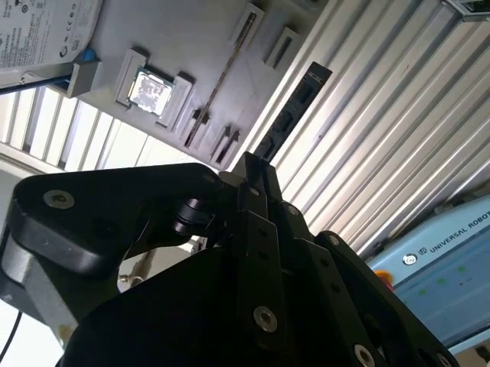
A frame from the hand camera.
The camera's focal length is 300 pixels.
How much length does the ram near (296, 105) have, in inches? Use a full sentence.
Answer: Along its longest axis, the ram near (296, 105) measures 2.0 inches.
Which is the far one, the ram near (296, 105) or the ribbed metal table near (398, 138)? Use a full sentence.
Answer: Comparing how far the ram near (296, 105) and the ribbed metal table near (398, 138) are from the camera, the farther is the ribbed metal table.
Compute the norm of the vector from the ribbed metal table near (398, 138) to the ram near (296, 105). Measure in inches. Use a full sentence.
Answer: The distance of the ribbed metal table near (398, 138) from the ram near (296, 105) is about 9.1 inches.
